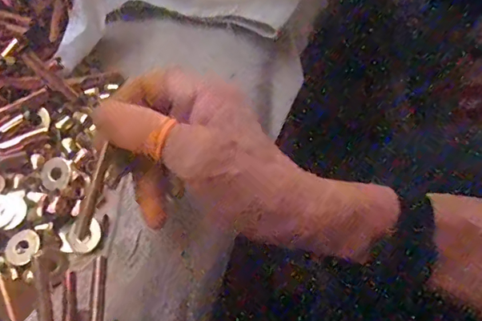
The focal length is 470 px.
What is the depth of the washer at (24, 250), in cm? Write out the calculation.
Opposite edges: (22, 230), (22, 266)
Physical size ≈ 2.1 cm
Size in the image = 266 - 230 = 36 px
Distance = focal length × physical size / size in the image = 470 × 2.1 / 36 = 27.4 cm
